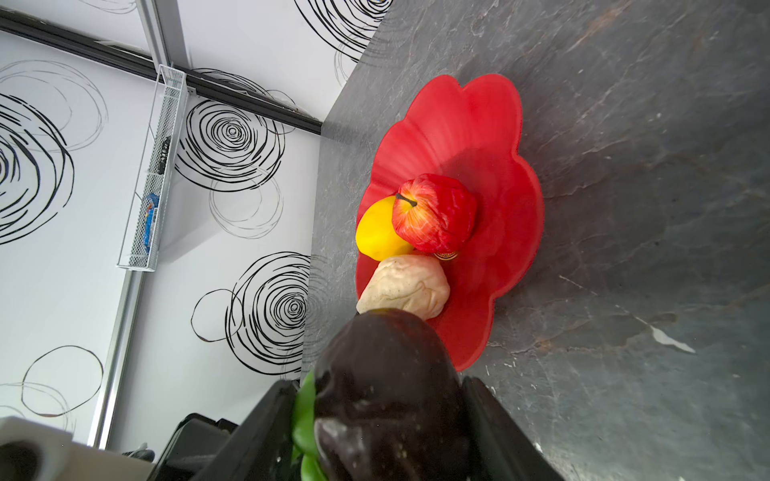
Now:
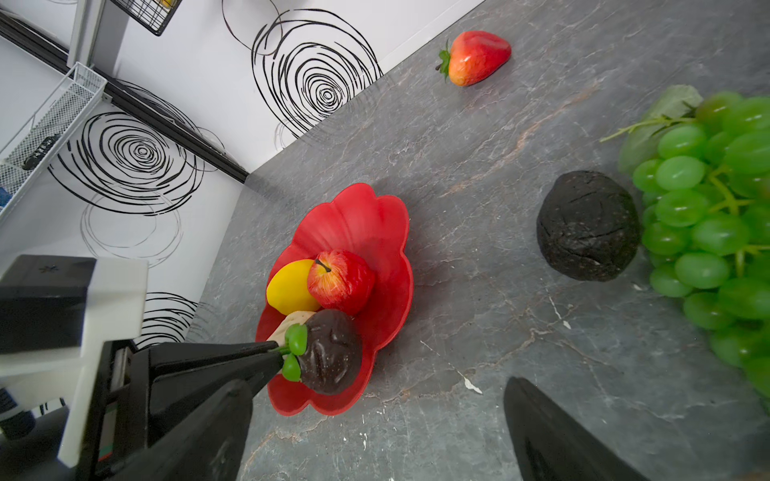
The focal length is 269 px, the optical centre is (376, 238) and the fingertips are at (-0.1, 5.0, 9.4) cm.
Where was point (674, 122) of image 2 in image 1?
out of view
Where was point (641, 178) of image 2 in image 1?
out of view
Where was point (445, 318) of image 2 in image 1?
[601, 239]
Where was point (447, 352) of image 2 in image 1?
[611, 290]
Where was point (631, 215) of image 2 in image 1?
out of view
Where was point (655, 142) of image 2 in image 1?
out of view
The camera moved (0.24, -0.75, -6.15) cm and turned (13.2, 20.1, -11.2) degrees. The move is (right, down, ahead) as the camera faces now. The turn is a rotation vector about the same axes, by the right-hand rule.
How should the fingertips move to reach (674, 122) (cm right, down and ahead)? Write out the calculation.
In image 1: out of view, so can't triangulate
Depth: about 18.0 cm
Right of the camera: about 20.0 cm
Down from the camera: about -7.3 cm
Offset = (right, down, depth) - fingertips = (20.0, -7.3, 18.0) - (-0.1, 5.0, 9.4) = (20.1, -12.3, 8.6) cm
If I closed now, would that point be between the fingertips? no
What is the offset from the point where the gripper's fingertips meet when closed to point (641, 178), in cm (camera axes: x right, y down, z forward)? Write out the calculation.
In image 1: out of view, so can't triangulate
Depth: about 16.9 cm
Right of the camera: about 16.7 cm
Down from the camera: about -3.5 cm
Offset = (right, down, depth) - fingertips = (16.7, -3.5, 16.9) - (-0.1, 5.0, 9.4) = (16.8, -8.5, 7.5) cm
If I closed now, would that point be between the fingertips? no
